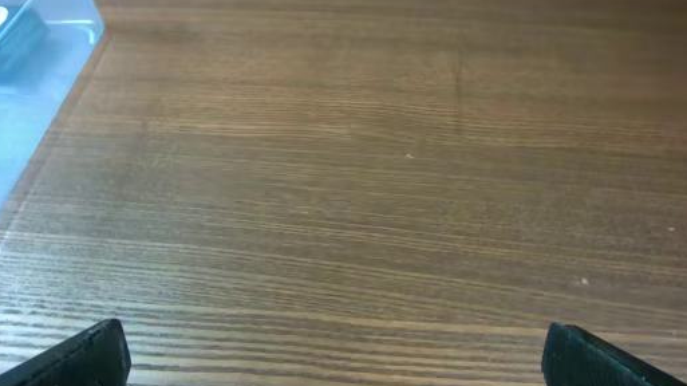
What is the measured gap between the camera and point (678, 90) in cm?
30.9

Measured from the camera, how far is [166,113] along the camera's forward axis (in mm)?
303

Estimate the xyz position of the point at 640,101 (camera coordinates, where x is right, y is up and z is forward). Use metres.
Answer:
(0.211, 0.065, 0.303)

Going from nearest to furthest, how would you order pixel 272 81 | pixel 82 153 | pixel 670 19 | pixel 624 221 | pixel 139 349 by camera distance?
pixel 139 349, pixel 624 221, pixel 82 153, pixel 272 81, pixel 670 19

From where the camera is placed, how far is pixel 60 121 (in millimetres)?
300

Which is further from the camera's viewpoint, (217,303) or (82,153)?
(82,153)

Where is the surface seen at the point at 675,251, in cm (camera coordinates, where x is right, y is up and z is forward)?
(18.0, -3.2, 23.2)

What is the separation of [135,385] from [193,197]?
104mm

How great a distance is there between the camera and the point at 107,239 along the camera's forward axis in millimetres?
243

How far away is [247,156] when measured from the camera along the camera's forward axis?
278 millimetres

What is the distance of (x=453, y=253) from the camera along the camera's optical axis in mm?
234

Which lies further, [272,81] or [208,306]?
[272,81]

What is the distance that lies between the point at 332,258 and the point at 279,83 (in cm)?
14.9

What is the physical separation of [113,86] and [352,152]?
7.48 inches

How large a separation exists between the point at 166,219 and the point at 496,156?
0.668 ft

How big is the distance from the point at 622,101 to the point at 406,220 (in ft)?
0.622

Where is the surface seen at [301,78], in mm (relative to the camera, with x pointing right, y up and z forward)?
(-31, 86, 323)

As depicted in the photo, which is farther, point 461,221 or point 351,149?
point 351,149

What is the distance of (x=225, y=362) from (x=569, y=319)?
0.166m

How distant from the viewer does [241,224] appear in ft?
0.812

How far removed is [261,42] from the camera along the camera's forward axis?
1.150ft

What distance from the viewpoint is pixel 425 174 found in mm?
267

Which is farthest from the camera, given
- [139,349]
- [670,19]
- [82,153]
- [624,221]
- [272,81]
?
[670,19]
